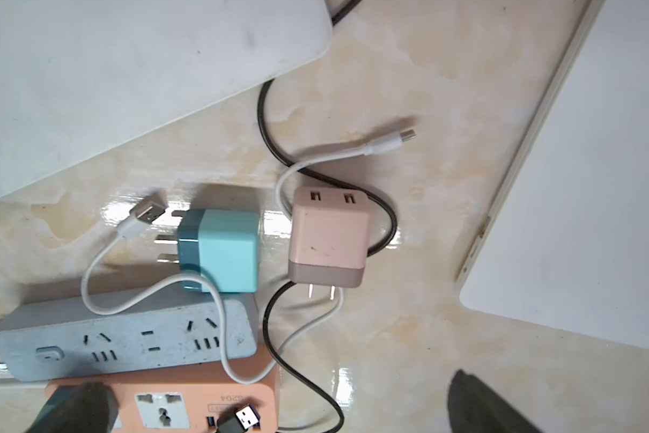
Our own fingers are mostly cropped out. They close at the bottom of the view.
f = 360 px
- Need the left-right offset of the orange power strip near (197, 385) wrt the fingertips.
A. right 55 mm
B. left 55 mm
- B.
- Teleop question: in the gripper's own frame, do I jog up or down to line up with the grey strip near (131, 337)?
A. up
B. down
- B.
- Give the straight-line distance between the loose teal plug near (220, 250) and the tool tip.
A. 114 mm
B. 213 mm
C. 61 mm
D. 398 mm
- A.
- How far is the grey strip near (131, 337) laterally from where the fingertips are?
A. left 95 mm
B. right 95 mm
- A.
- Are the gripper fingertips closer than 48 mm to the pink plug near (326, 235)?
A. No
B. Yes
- A.
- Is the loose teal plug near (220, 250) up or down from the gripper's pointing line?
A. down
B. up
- A.
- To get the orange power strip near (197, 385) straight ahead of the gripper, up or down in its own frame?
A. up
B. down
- B.
